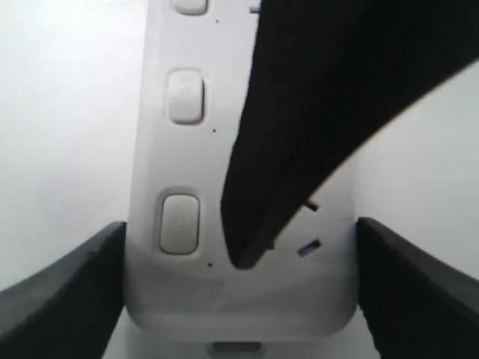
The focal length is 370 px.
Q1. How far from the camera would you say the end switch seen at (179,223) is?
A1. 106 mm.

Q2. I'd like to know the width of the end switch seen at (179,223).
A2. 11 mm.

